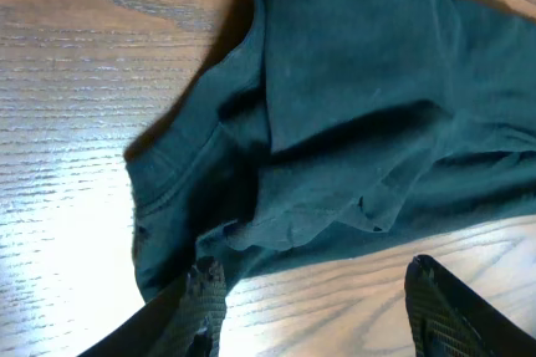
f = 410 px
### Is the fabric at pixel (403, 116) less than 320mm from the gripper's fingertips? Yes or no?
yes

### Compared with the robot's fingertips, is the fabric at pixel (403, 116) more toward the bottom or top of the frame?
top

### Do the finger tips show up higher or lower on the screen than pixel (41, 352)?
higher

